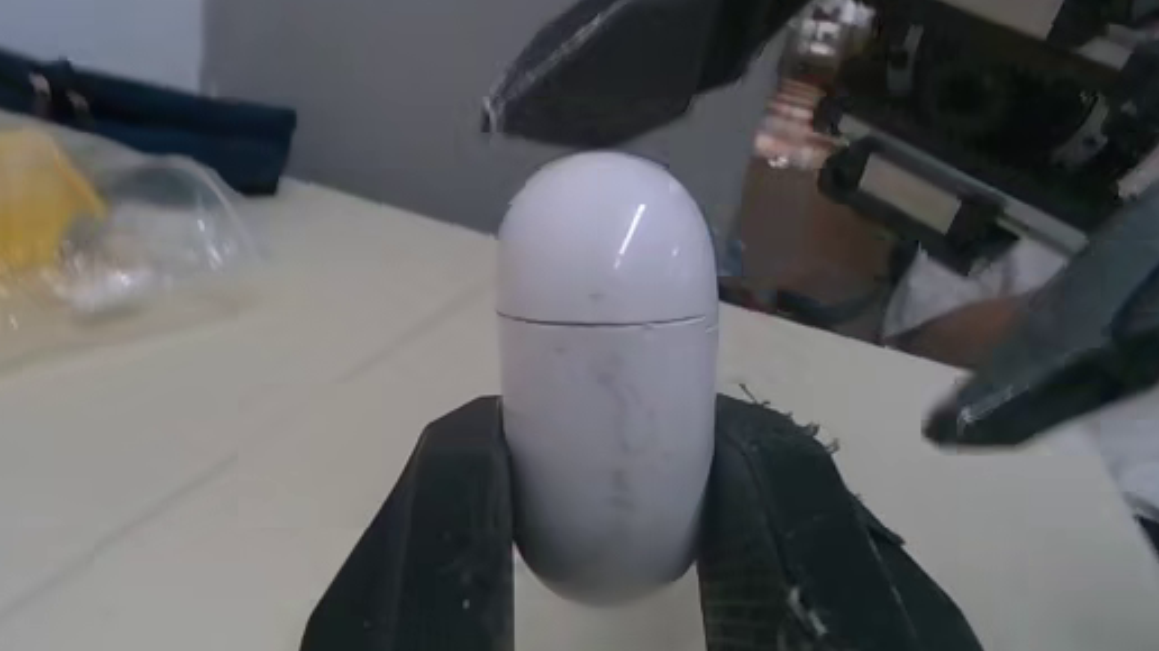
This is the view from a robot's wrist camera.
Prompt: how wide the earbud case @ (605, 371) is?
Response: 1.9 centimeters.

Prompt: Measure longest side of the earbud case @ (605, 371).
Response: 4.2 centimeters.

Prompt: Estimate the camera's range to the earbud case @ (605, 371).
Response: 7.6 centimeters.

